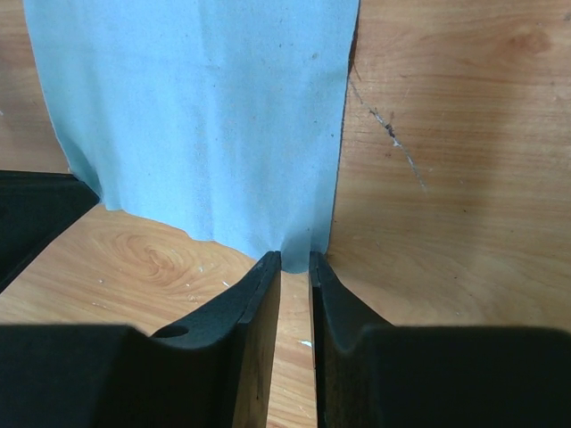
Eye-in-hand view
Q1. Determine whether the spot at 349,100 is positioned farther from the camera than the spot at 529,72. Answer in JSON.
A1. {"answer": true}

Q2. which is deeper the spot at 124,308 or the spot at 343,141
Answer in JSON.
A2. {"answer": "spot at 124,308"}

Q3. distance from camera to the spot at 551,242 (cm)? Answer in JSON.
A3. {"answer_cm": 10.8}

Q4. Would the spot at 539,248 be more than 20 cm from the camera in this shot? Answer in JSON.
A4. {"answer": false}

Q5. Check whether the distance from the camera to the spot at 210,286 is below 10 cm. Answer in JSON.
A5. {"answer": false}

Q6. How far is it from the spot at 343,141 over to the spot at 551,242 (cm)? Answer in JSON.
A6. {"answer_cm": 7.0}

